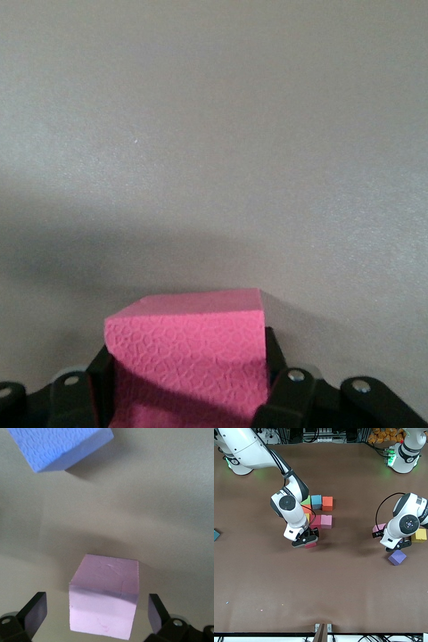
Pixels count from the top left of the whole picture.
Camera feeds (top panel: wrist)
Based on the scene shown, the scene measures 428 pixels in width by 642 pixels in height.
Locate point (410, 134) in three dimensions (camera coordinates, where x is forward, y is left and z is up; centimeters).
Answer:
(17.8, -10.2, 4.1)

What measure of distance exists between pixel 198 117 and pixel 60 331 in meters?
0.144

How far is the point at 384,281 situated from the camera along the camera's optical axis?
17.3 cm

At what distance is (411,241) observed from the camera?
17.3 centimetres

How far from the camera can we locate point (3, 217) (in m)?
0.205

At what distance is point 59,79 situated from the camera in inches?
8.19

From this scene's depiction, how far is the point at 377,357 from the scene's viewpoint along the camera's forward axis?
0.560 feet

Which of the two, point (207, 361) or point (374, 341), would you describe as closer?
point (207, 361)

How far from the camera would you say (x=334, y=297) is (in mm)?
176

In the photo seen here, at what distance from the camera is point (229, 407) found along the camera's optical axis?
120 mm

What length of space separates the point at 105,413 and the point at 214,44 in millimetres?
187

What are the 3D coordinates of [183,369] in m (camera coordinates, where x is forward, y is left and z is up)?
(0.123, 0.011, -0.056)

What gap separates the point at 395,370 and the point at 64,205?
0.198 metres

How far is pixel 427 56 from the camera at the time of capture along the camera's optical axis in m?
0.180

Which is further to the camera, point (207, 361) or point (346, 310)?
point (346, 310)

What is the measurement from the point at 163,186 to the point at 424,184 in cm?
13.7
